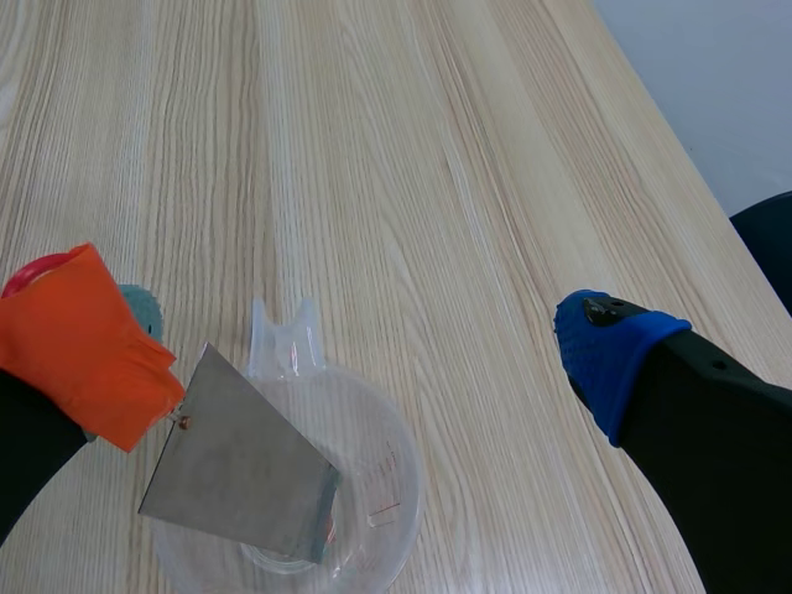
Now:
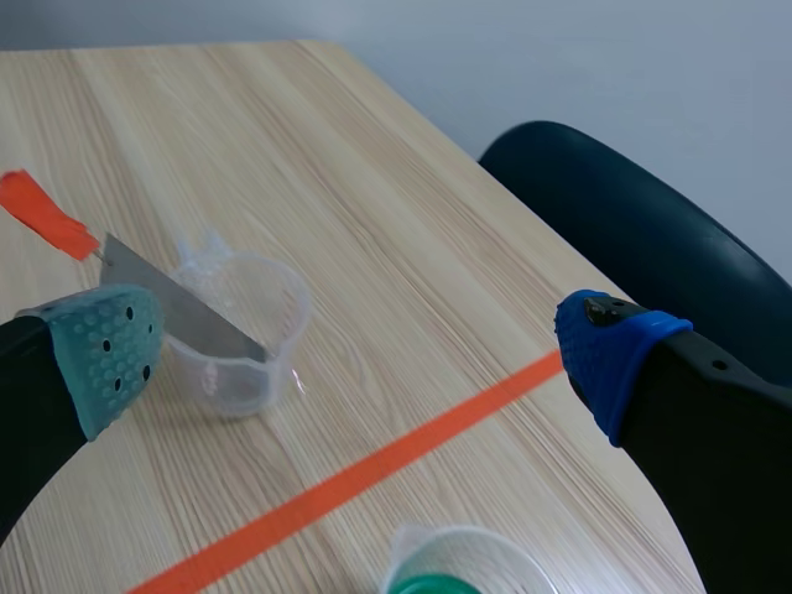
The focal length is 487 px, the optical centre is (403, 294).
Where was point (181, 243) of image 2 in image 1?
[285, 254]
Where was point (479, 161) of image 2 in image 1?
[733, 219]
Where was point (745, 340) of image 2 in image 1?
out of view
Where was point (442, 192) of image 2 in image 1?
[667, 261]
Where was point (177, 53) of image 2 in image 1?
out of view
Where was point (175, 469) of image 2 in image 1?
out of view
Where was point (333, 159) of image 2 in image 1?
[526, 167]
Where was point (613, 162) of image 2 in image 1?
out of view
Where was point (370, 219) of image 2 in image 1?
[552, 282]
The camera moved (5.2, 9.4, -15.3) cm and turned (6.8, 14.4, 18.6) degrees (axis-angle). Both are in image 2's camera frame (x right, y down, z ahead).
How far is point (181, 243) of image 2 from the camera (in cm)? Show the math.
Match in image 1: (285, 254)
Lens distortion: small
Without the rotation = (285, 254) rotated by (-6.8, -14.4, -18.6) degrees = (148, 375)
Shift in y = 375 − 243 = 132 px
Pixels from centre = 375 − 294 = 81 px
Depth = (focal length × move down − pixels from centre × move ahead) / shift = (487 × 9.4 − 81 × (-15.3)) / 132 = (4577.8 − (-1239.3)) / 132 = 5817.1 / 132 = 44.1 cm
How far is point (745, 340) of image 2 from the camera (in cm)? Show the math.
Match in image 1: out of view, so can't triangulate
Depth ≈ 47.8 cm
